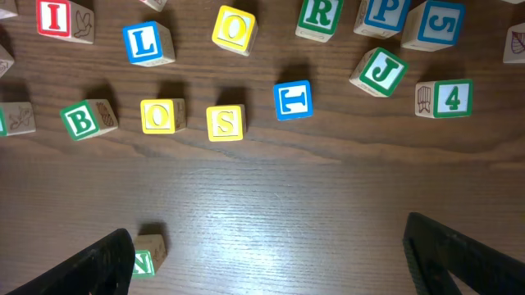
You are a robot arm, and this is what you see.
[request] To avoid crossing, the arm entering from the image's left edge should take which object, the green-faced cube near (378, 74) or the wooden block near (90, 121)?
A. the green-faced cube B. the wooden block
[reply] B. the wooden block
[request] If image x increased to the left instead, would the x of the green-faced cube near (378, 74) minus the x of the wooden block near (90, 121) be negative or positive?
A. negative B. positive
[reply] A. negative
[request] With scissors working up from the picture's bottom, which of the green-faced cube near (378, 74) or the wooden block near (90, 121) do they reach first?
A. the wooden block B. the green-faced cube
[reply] A. the wooden block
